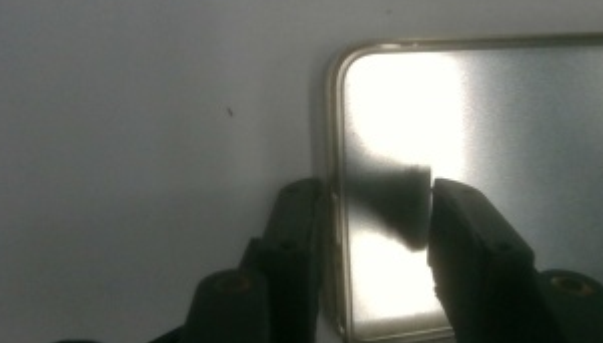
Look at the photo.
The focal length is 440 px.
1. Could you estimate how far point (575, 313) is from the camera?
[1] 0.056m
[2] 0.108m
1
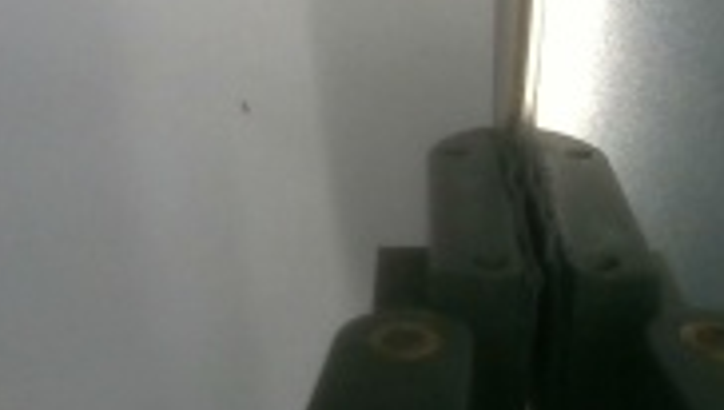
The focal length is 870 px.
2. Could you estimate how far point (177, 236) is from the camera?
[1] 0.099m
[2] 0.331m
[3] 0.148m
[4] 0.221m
3
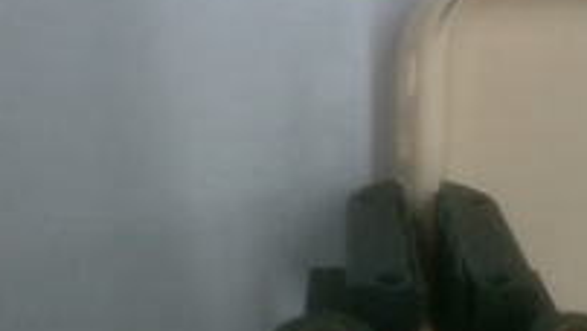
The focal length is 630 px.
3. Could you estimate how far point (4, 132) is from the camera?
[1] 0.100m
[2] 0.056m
1
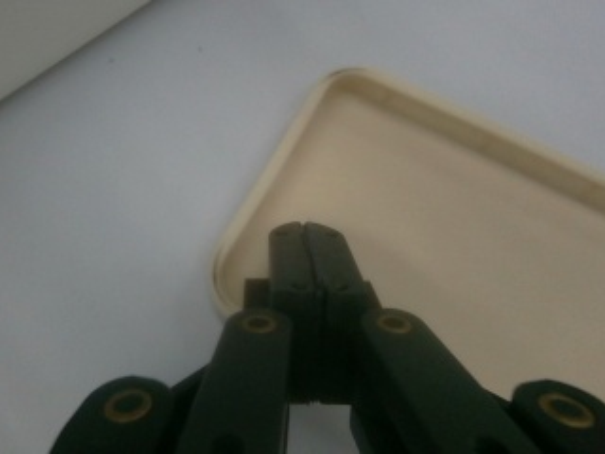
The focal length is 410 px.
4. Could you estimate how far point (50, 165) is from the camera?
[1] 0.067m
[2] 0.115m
2
